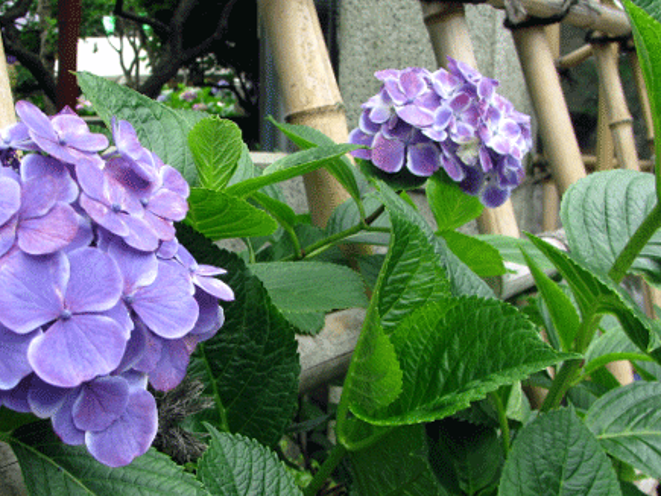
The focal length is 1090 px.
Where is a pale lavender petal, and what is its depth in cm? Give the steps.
Position in the image: (76, 350)
Edges: (31, 364), (125, 335)
Size in pixels = √((125 − 31)² + (364 − 335)²) = 98 px
Real size ≈ 3.9 cm
Depth = focal length × real size / size in pixels = 1090 × 3.9 / 98 = 43.4 cm
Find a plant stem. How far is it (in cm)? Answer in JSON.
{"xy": [324, 472], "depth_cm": 61.6}
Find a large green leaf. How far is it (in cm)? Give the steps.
Position in the image: (246, 355)
Edges: (222, 250), (269, 445)
Size in pixels = √((269 − 222)² + (445 − 250)²) = 201 px
Real size ≈ 10.7 cm
Depth = focal length × real size / size in pixels = 1090 × 10.7 / 201 = 58.0 cm
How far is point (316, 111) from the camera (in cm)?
80.4
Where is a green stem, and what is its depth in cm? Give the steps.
Position in the image: (502, 420)
Edges: (494, 390), (508, 455)
Size in pixels = √((508 − 494)² + (455 − 390)²) = 66 px
Real size ≈ 4.1 cm
Depth = focal length × real size / size in pixels = 1090 × 4.1 / 66 = 67.7 cm
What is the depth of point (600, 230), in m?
0.670
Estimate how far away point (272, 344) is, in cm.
57.7
